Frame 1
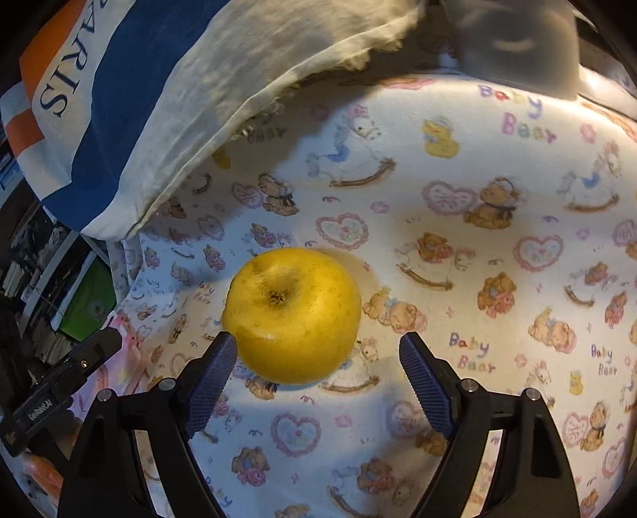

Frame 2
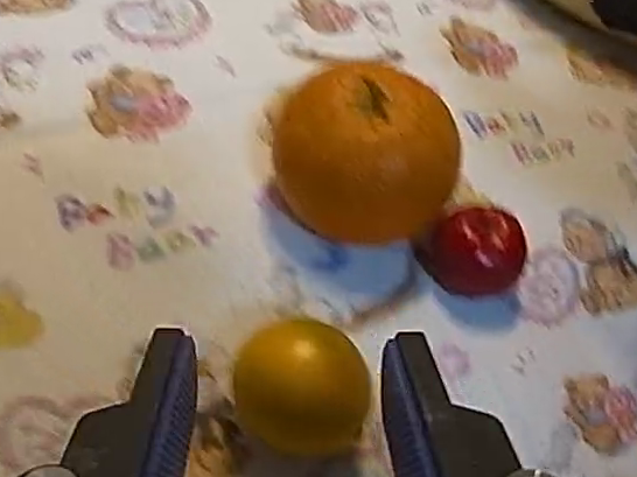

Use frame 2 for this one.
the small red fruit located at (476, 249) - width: 2.9cm
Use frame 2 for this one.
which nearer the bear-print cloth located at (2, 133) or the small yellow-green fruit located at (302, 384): the small yellow-green fruit
